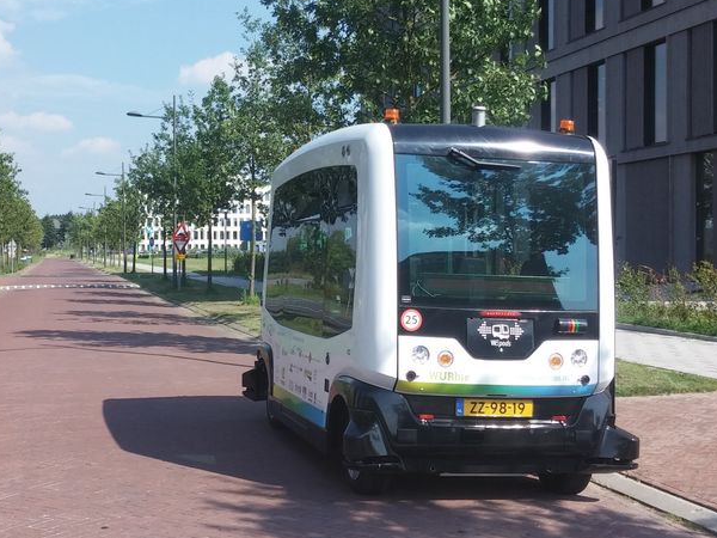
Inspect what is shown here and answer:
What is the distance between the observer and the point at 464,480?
7916mm

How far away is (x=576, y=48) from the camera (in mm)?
36351

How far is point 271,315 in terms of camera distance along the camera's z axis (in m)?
9.58

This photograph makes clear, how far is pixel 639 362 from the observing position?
14.8 meters

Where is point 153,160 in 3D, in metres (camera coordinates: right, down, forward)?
(-8.97, -4.73, 44.28)

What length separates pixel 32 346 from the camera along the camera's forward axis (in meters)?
17.4

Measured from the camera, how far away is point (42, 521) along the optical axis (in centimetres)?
607

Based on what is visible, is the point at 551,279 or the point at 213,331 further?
the point at 213,331

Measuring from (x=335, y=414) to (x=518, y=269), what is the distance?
1.66m

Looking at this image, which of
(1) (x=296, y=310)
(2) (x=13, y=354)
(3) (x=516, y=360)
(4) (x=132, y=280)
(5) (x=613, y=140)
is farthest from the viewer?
(4) (x=132, y=280)

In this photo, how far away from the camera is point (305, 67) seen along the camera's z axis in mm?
18531

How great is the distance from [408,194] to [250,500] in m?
2.30

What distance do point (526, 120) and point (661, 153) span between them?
15188 millimetres

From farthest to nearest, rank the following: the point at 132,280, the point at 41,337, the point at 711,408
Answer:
the point at 132,280 > the point at 41,337 > the point at 711,408

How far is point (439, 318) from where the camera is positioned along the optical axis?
22.1 ft

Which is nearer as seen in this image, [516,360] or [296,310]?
[516,360]

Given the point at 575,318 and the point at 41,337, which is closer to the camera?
the point at 575,318

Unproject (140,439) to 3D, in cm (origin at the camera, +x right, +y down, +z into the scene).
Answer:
(-191, 149, 889)

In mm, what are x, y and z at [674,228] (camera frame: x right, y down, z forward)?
(9662, -1234, 32241)

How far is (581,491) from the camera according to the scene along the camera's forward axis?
24.7 ft

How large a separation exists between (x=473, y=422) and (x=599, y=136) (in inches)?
1208

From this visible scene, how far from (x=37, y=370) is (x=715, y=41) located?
920 inches

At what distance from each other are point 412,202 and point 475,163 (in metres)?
0.51
